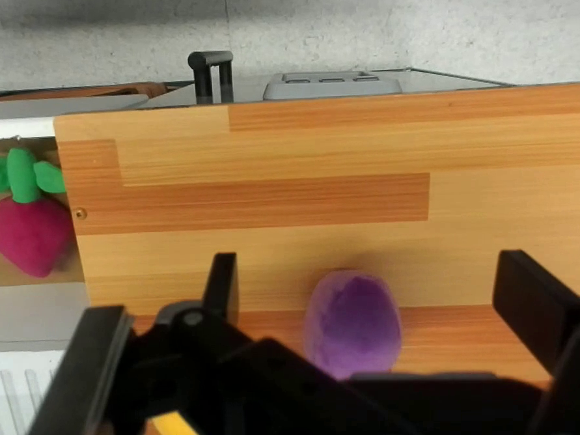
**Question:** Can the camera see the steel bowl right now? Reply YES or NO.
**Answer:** NO

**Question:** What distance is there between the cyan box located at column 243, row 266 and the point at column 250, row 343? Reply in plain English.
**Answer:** I don't see the cyan box anywhere in the frame.

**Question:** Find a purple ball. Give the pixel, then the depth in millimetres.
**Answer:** column 360, row 329, 271mm

